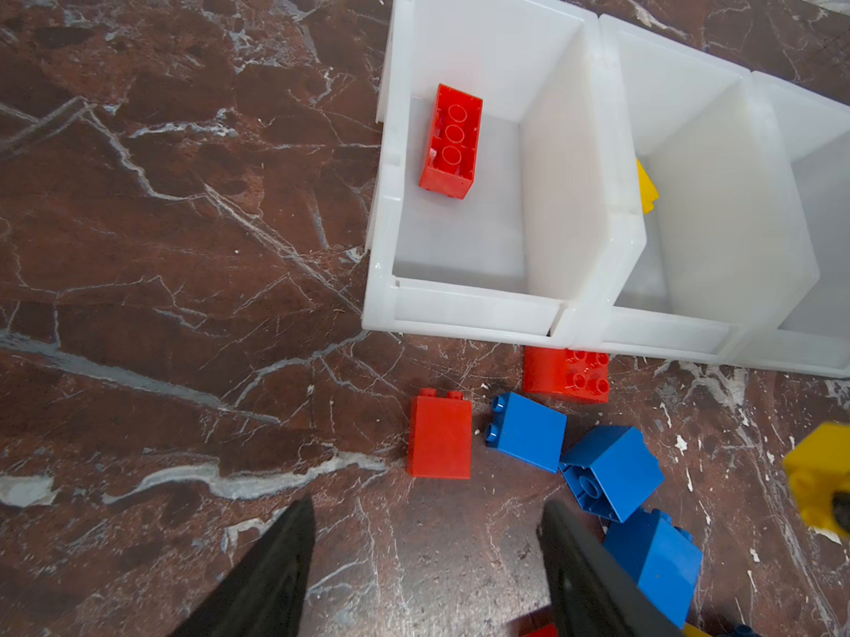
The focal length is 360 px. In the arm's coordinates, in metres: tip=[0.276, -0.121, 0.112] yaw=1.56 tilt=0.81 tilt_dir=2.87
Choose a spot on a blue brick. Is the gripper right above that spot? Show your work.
Blue brick: at (526, 430)
Going straight down, the gripper lands at: (371, 481)
Error right in the picture ≈ 0.085 m
Error up in the picture ≈ 0.024 m
Picture right, in the arm's axes = (cos(yaw), sin(yaw)) = (cos(1.56), sin(1.56)) = (0.011, 1.000)
Picture up, in the arm's axes = (-sin(yaw), cos(yaw)) = (-1.000, 0.011)
Move = error right · picture right + error up · picture up = 0.085 · (0.011, 1.000) + 0.024 · (-1.000, 0.011) = (-0.023, 0.085) m
New position = tip + move = (0.276, -0.121) + (-0.023, 0.085) = (0.253, -0.036) m
Distance to move = √((-0.023)² + 0.085²) = 0.088 m
Lined up (within 0.02 m)? 0.088 ≥ 0.02, so no
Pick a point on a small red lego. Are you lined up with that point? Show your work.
Small red lego: at (561, 372)
Going straight down, the gripper lands at: (371, 481)
Error right in the picture ≈ 0.109 m
Error up in the picture ≈ 0.055 m
Picture right, in the arm's axes = (cos(yaw), sin(yaw)) = (cos(1.56), sin(1.56)) = (0.011, 1.000)
Picture up, in the arm's axes = (-sin(yaw), cos(yaw)) = (-1.000, 0.011)
Move = error right · picture right + error up · picture up = 0.109 · (0.011, 1.000) + 0.055 · (-1.000, 0.011) = (-0.054, 0.110) m
New position = tip + move = (0.276, -0.121) + (-0.054, 0.110) = (0.222, -0.011) m
Distance to move = √((-0.054)² + 0.110²) = 0.123 m
Lined up (within 0.02 m)? 0.123 ≥ 0.02, so no
